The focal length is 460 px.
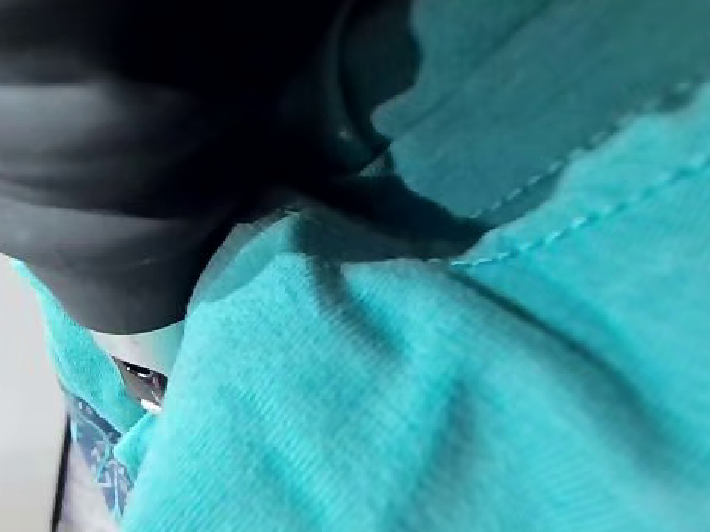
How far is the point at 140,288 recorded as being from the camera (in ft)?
0.233

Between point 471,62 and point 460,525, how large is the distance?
58 mm

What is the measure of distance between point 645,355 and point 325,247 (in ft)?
0.123

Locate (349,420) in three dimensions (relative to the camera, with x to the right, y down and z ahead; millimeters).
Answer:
(-1, 18, 55)

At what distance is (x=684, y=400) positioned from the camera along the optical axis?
0.158ft

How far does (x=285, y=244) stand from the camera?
0.201ft

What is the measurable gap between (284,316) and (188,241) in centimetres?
2.2

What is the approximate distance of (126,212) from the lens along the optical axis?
0.216 feet

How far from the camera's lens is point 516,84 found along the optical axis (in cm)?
6.3

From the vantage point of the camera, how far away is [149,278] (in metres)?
0.070

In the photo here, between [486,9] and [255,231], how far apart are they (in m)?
0.042

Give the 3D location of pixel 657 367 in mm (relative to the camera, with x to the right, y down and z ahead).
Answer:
(30, 10, 50)

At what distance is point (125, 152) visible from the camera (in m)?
0.059

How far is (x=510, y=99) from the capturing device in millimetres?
64

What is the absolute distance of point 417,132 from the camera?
70 millimetres

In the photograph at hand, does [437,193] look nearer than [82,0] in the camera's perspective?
No

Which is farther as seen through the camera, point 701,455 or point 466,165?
point 466,165

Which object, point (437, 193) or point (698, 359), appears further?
point (437, 193)

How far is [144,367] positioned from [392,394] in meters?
0.050

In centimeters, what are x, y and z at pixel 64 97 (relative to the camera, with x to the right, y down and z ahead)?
(-3.6, -2.1, 5.4)

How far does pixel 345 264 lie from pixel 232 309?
16mm
